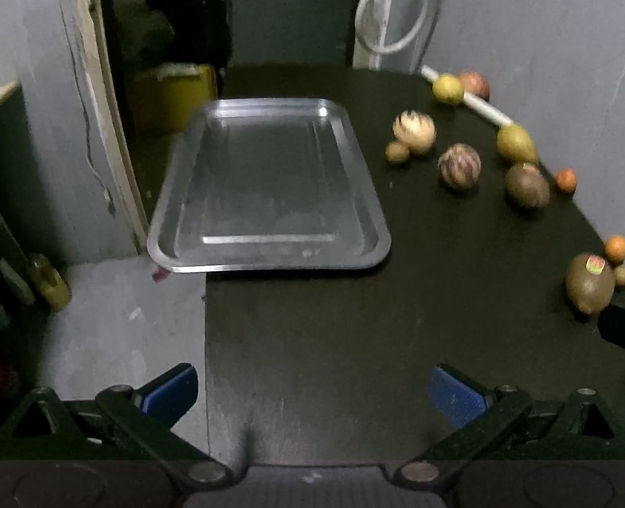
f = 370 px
I'd like the distance from the camera to the surface at 122,284. (in m) Round it. Digits only. 1.17
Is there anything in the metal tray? No, the tray is empty.
does the black table at pixel 408,321 exceed 0.5 m in distance from the camera
(yes/no) no
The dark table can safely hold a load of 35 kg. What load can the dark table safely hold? 35 kg
Please tell me the depth of the empty steel tray at pixel 269,183 as seen from the camera. (in m) Round it. Digits only. 0.37
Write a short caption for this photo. Robot gripper facing a dark table with assorted produce
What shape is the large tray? Rectangular with rounded corners
How far from the camera would you say the sticker at pixel 595,265 is? (in m) Round it. Digits only. 0.27
